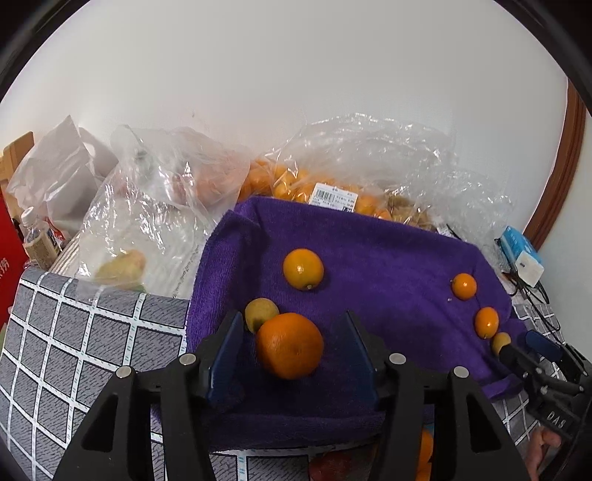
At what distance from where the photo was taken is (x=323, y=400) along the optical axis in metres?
0.123

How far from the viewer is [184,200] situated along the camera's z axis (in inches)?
8.22

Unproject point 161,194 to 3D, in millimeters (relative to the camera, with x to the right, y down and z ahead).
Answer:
(-136, -65, 202)

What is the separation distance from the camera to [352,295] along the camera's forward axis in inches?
7.67

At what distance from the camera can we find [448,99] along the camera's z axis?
25.1 centimetres

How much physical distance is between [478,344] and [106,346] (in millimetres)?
337

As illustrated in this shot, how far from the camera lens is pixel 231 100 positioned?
0.288 meters

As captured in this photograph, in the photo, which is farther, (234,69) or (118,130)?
(118,130)

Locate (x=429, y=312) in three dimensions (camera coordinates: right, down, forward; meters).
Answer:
(0.136, 0.055, 0.193)

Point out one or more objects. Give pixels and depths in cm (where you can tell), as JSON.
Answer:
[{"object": "small yellow-tan fruit", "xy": [261, 319]}, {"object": "purple fleece towel", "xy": [388, 259], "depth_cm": 24.3}]

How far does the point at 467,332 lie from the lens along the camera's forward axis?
0.178m

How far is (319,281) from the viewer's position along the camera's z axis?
180 mm

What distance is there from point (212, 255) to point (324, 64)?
0.320 m

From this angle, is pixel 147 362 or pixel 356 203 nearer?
pixel 147 362

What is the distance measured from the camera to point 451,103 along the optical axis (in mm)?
254

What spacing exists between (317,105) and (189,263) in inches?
11.47

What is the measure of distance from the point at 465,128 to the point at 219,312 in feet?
1.568

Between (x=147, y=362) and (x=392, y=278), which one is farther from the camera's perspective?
(x=392, y=278)
